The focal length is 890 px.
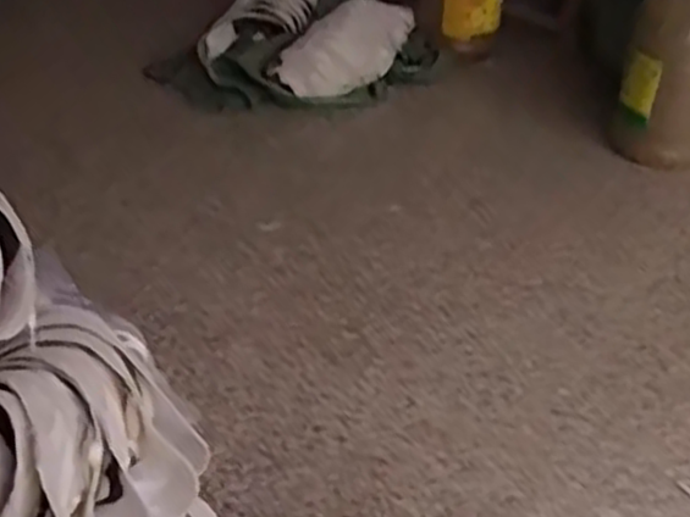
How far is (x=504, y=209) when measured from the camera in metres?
1.522

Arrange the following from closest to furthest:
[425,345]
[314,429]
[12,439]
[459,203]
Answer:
[12,439]
[314,429]
[425,345]
[459,203]

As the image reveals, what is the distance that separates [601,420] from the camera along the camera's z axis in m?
1.125

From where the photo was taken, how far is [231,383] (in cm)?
114.6

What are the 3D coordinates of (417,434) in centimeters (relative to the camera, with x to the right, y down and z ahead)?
(9.0, 22.1, 109.9)

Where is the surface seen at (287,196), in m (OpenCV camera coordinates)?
(-0.098, -0.105, 1.526)

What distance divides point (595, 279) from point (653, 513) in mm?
441

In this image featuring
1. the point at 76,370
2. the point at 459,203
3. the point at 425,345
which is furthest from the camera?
the point at 459,203

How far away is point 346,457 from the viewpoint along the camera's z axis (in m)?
1.053

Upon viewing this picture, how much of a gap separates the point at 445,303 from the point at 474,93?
70.6 cm

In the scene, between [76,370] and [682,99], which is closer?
[76,370]

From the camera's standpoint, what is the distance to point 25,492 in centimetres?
61.6

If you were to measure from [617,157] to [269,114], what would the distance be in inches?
27.37

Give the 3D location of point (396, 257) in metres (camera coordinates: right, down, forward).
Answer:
(0.082, -0.001, 1.415)

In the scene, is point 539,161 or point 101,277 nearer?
point 101,277

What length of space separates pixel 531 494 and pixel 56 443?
23.12 inches

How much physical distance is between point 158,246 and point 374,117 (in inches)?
21.55

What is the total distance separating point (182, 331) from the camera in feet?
3.994

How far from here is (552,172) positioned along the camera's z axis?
1650mm

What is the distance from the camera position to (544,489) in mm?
1028

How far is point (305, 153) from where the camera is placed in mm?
1676

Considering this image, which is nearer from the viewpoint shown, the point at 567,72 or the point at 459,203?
the point at 459,203

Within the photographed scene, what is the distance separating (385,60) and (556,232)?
1.960 feet
